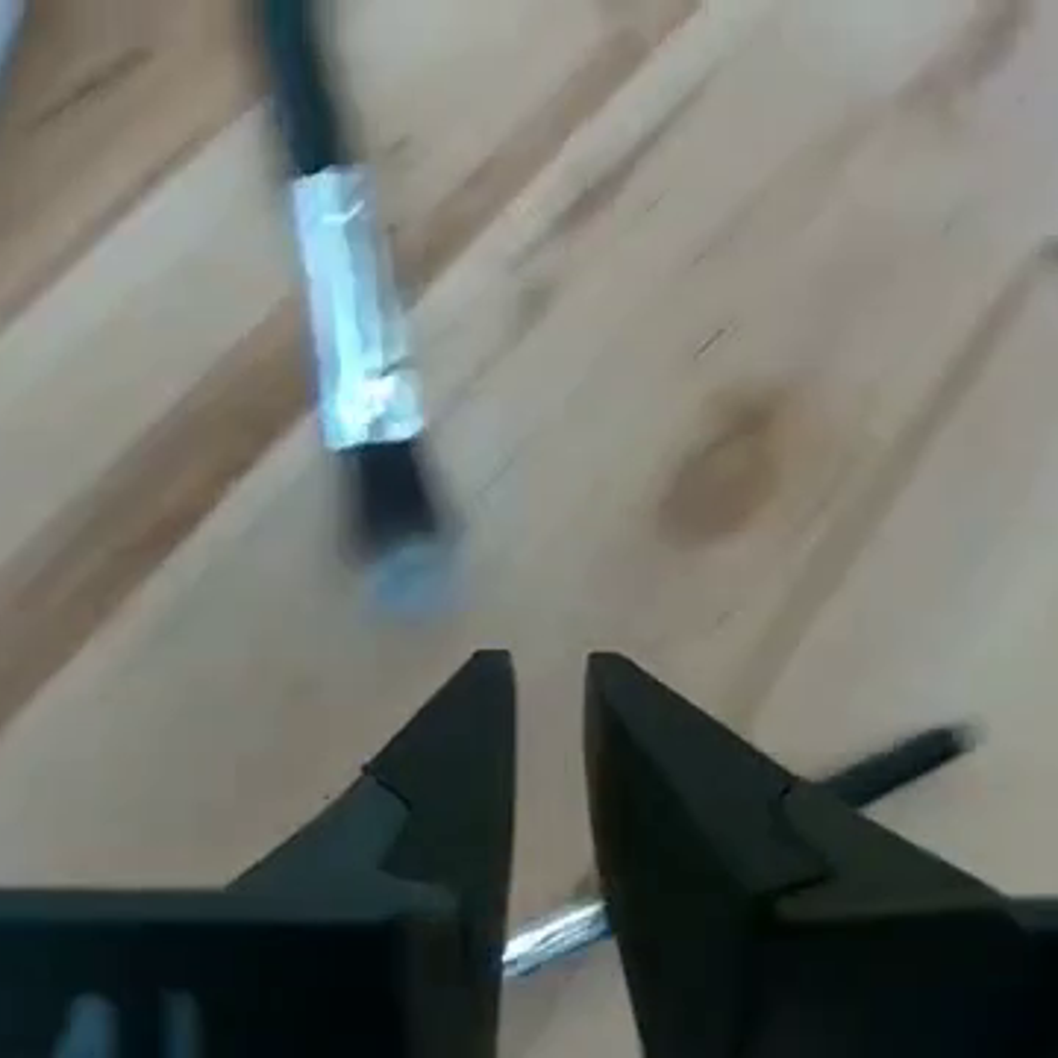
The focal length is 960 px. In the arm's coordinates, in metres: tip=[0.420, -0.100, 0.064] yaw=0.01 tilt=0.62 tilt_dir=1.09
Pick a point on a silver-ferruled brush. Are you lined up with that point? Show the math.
Silver-ferruled brush: at (330, 280)
Going straight down, the gripper lands at: (433, 708)
Offset right in the picture: about -0.020 m
Offset up in the picture: about 0.073 m
Picture right, in the arm's axes = (cos(yaw), sin(yaw)) = (cos(0.01), sin(0.01)) = (1.000, 0.010)
Picture up, in the arm's axes = (-sin(yaw), cos(yaw)) = (-0.010, 1.000)
Move = offset right * picture right + offset up * picture up = -0.020 * (1.000, 0.010) + 0.073 * (-0.010, 1.000) = (-0.021, 0.073) m
Goal = tip + move = (0.420, -0.100) + (-0.021, 0.073) = (0.399, -0.027) m
Length of the move = sqrt((-0.021)^2 + 0.073^2) = 0.076 m
Lined up (within 0.02 m)? 0.076 >= 0.02, so no
